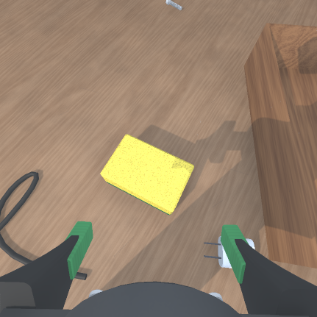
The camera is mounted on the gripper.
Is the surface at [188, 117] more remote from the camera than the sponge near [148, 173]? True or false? True
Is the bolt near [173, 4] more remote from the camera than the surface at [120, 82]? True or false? True
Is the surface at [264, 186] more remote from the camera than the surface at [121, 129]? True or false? False
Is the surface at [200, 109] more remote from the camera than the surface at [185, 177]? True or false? True
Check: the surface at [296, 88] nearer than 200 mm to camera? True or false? False
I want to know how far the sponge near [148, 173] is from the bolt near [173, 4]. 337 mm
